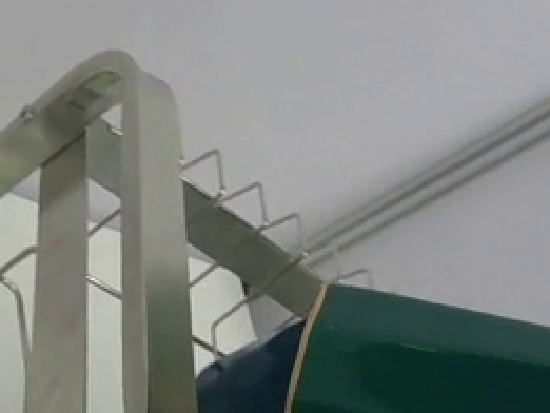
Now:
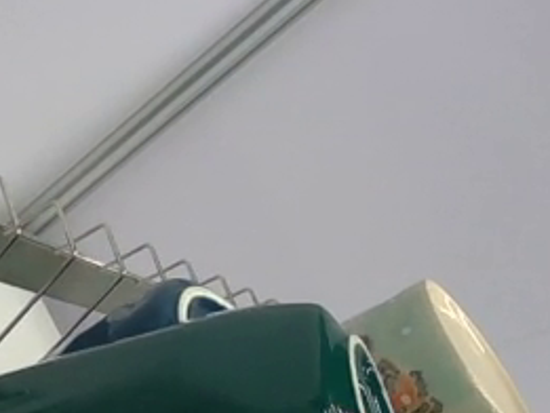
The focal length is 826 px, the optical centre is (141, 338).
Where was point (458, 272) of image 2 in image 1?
out of view
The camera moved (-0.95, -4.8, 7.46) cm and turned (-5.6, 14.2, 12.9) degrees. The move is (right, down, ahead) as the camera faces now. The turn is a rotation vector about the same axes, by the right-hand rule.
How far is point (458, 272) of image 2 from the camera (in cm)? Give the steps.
In image 1: out of view, so can't triangulate
Depth by eye: about 83.2 cm
